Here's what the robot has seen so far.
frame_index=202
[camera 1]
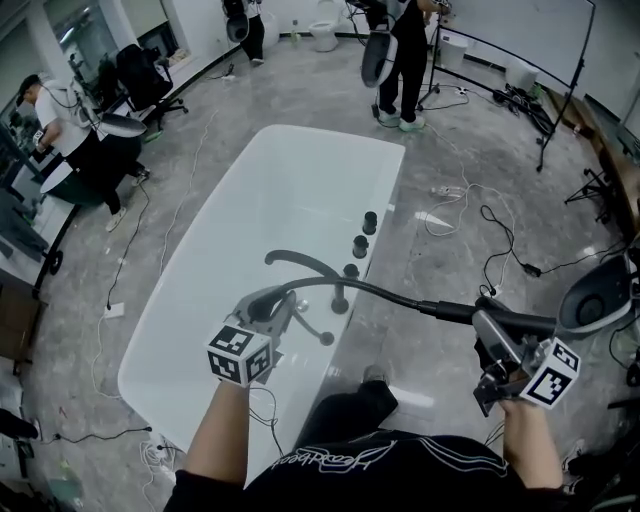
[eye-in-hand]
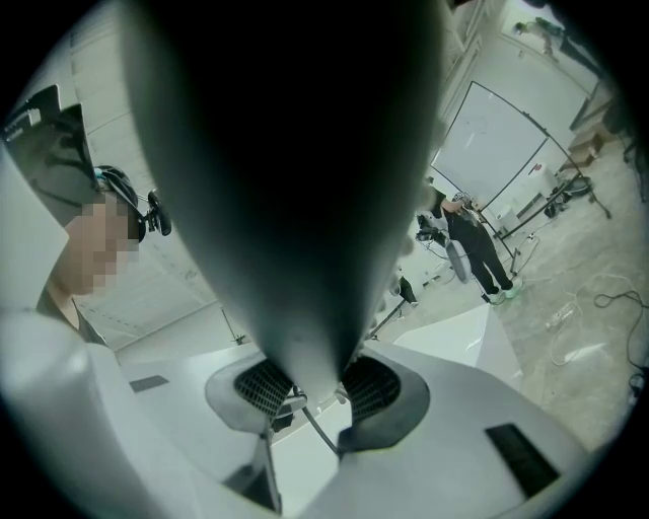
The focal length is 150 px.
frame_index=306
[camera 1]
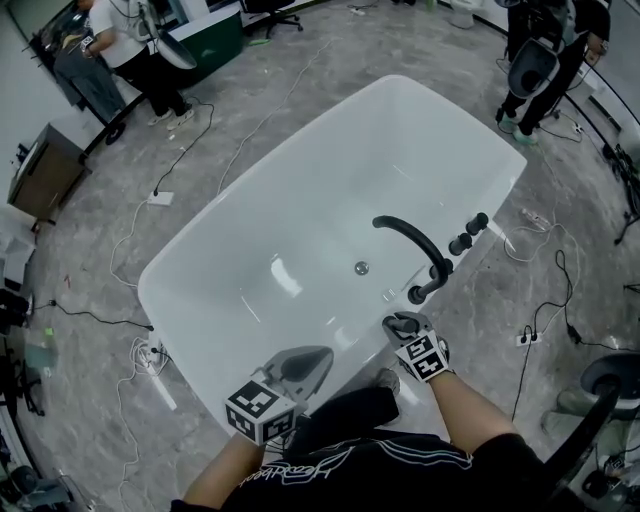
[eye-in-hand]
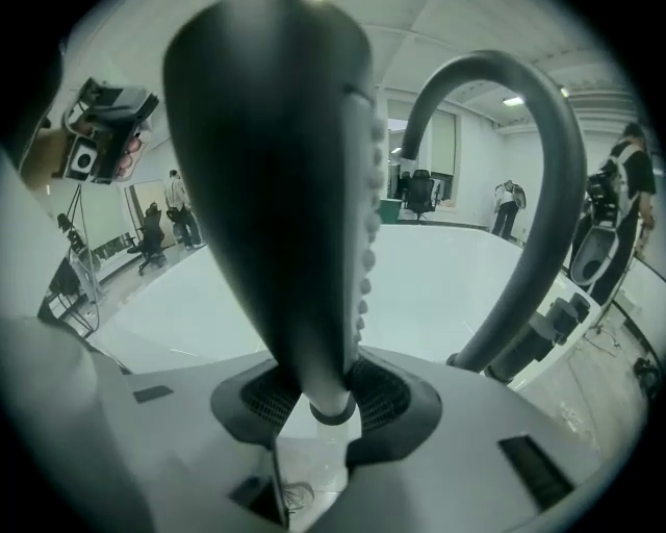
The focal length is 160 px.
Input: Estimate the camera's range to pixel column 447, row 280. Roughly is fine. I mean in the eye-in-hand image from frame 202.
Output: 2.8 meters
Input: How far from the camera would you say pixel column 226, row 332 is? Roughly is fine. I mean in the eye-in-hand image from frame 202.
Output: 2.7 meters
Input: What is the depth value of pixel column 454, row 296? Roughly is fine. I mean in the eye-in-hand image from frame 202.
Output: 2.1 meters
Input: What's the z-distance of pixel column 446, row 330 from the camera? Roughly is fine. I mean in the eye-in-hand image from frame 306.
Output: 0.6 meters
